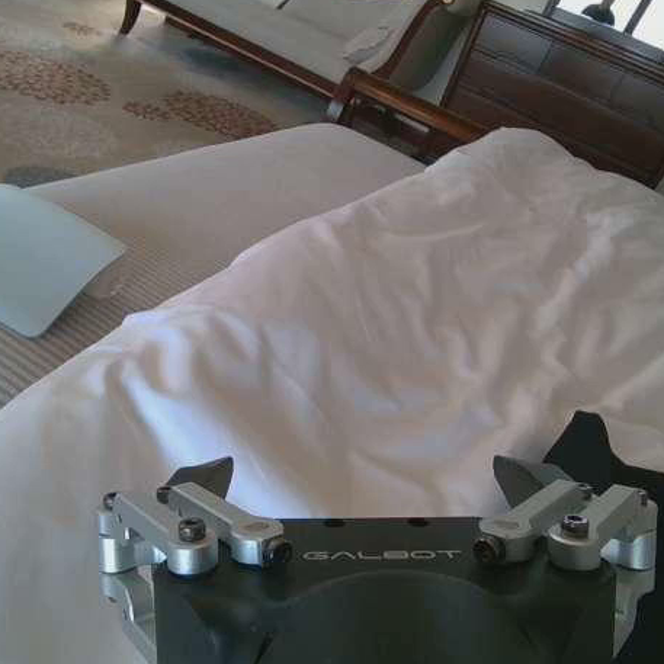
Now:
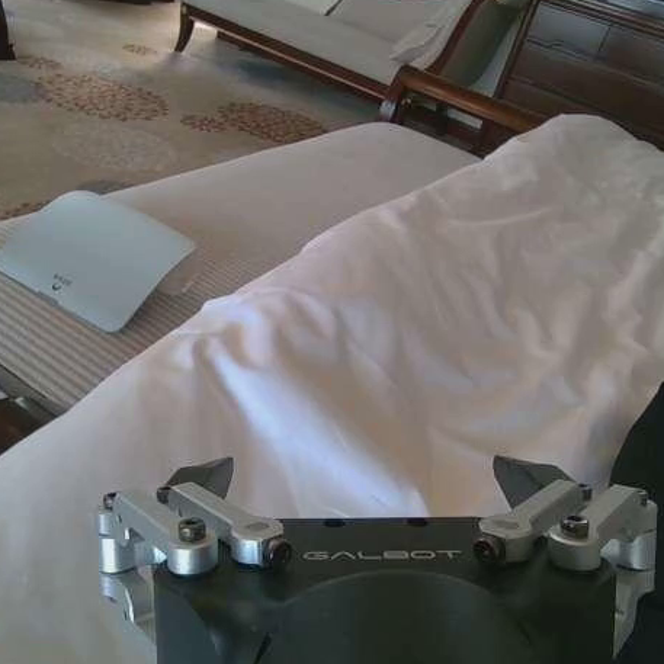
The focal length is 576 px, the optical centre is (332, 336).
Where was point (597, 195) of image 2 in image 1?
[532, 211]
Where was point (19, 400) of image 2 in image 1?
out of view
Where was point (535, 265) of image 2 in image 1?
[467, 282]
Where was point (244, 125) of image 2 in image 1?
[190, 116]
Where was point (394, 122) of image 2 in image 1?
[341, 123]
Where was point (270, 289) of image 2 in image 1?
[194, 308]
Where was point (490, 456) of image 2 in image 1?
[410, 482]
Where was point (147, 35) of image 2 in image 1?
[90, 14]
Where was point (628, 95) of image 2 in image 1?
[567, 109]
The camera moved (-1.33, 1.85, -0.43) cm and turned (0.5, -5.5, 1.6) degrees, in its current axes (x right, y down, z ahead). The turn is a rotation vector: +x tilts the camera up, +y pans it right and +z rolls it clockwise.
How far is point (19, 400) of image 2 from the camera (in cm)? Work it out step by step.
Same point in image 1: out of view, so can't triangulate
Estimated depth ≈ 35.4 cm
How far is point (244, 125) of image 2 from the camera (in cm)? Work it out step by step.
Same point in image 1: (190, 116)
Lens distortion: small
Corrected for the turn = (190, 116) rotated by (-0.5, 5.5, -1.6) degrees = (242, 129)
Parallax in y = 129 - 125 = 4 px, too small to triangulate
Estimated depth ≈ 259.4 cm
